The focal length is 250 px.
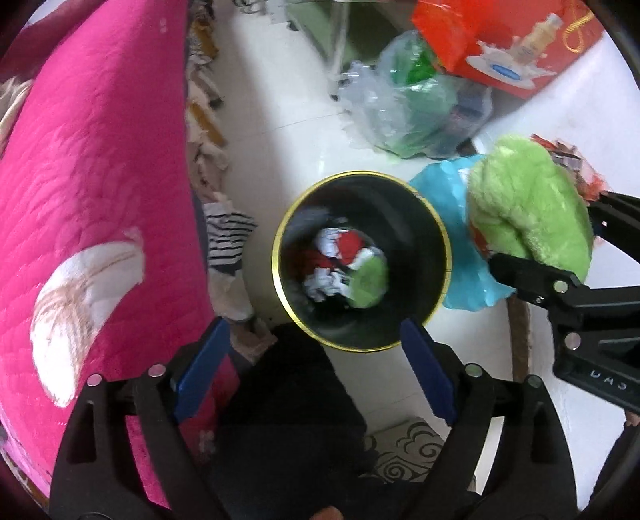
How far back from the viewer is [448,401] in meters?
0.06

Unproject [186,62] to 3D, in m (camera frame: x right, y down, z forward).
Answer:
(-0.279, -0.424, 0.359)

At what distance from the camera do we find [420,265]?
38.5 cm

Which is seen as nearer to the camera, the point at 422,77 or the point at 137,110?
the point at 137,110

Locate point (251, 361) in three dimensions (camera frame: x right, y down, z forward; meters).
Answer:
(-0.085, 0.145, 0.309)

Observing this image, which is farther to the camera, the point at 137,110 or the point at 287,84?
the point at 287,84

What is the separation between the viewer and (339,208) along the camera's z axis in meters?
0.47

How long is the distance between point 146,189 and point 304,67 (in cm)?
69.6

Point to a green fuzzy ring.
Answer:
[527, 200]

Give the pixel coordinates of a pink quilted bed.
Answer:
(91, 200)

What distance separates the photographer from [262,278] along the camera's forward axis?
1.790 feet

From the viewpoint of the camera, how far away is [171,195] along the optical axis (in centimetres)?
23.3

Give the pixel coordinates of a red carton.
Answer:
(504,44)

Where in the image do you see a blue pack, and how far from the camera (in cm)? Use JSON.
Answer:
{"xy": [459, 259], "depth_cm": 44.0}

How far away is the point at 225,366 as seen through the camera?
0.26 m

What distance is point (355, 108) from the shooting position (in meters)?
0.52

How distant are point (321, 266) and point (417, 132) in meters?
0.35

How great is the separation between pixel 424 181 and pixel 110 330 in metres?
0.56

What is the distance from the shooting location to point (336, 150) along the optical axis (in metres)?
0.58

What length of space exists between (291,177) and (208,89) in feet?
1.10

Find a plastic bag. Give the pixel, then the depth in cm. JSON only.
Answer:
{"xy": [412, 111], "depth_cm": 37.4}
